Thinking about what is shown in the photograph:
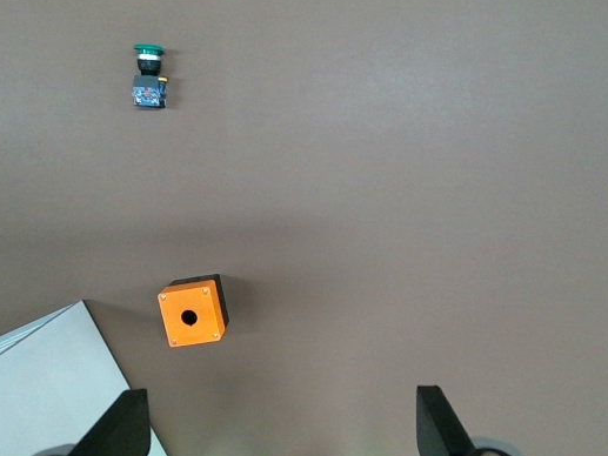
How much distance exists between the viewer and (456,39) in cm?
59.4

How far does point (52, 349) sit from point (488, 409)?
2.067 feet

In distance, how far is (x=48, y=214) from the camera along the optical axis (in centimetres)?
66.5

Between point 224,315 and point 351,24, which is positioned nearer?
point 351,24

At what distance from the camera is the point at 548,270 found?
648 mm

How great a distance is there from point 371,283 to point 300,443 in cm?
28.8

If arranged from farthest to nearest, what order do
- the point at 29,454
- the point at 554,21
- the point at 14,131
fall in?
the point at 14,131 > the point at 554,21 > the point at 29,454

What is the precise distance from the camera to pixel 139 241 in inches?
26.26

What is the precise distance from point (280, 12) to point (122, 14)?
21.0 centimetres

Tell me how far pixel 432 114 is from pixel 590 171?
236 mm

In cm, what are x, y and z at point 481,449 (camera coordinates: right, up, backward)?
(4.2, -5.3, -10.7)

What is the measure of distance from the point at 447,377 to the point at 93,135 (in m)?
0.628

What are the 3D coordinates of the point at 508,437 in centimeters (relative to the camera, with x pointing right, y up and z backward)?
(32.2, -33.0, -70.2)

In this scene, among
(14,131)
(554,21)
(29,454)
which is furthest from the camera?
(14,131)

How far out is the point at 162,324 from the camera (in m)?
0.690

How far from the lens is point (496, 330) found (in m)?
0.669

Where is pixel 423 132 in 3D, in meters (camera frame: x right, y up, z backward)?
(0.164, 0.131, -0.619)

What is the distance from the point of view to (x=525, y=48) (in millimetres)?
592

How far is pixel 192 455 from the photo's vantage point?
0.733 metres

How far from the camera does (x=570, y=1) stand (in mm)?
578

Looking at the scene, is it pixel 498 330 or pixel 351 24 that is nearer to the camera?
pixel 351 24

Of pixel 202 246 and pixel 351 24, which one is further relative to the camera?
pixel 202 246

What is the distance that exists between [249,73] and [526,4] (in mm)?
372
